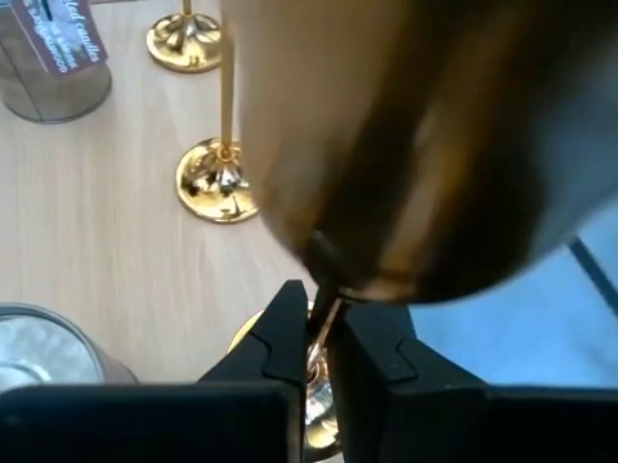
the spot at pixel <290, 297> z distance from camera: 9.2 centimeters
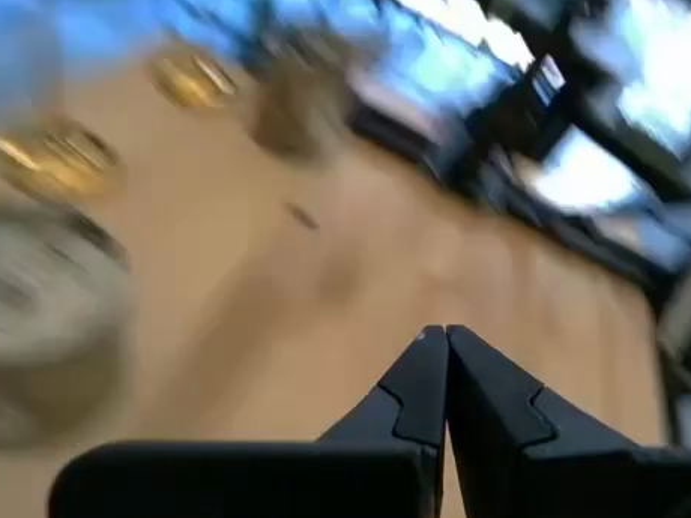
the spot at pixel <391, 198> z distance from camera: 67.1 centimeters
